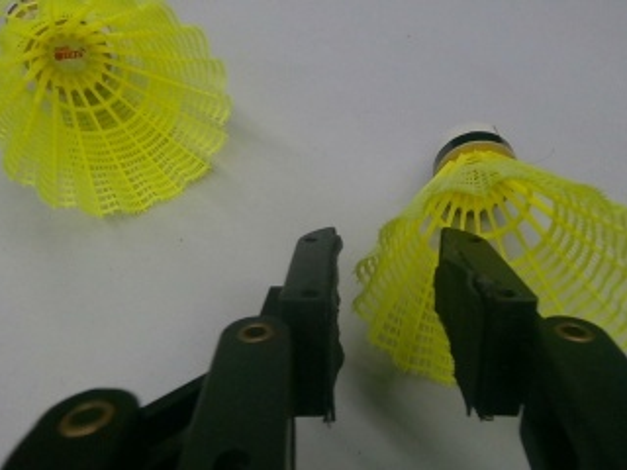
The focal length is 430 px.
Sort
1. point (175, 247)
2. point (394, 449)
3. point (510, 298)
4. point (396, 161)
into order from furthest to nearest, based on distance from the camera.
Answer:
point (396, 161)
point (175, 247)
point (394, 449)
point (510, 298)

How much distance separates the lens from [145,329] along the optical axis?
0.398 feet

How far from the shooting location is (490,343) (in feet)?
0.223

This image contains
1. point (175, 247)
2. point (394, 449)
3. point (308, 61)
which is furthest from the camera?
point (308, 61)

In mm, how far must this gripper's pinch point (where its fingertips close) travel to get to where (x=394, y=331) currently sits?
19

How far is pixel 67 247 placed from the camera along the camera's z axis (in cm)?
13.8

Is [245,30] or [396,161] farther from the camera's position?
[245,30]

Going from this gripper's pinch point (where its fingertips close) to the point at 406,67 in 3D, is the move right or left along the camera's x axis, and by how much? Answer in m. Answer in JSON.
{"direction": "right", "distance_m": 0.024}

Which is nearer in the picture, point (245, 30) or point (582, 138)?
point (582, 138)

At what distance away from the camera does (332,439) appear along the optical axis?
0.343 feet

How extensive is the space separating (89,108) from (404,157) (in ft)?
0.368

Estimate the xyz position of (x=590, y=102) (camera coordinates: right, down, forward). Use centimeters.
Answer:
(12.2, -5.8, 17.6)

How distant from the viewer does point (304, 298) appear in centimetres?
7.1

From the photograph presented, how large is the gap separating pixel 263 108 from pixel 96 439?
0.144 m

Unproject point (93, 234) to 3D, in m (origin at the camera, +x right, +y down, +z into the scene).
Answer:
(-0.069, 0.000, 0.140)

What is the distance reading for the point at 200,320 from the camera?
0.122 meters

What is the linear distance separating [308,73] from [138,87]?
0.071 m

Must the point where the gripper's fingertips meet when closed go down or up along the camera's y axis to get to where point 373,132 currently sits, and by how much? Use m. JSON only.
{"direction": "up", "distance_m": 0.049}

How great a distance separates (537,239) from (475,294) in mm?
59

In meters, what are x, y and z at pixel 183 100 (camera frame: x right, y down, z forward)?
(-0.044, -0.046, 0.150)

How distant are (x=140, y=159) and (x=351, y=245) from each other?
0.079 meters

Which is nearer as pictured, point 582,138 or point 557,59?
point 582,138

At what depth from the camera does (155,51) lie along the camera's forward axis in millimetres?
143

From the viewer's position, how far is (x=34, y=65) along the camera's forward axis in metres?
0.141

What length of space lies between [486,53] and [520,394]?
178mm

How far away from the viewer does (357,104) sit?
17.6 cm

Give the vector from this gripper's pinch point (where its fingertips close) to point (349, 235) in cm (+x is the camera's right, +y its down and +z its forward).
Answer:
(-0.7, -0.8, 2.7)
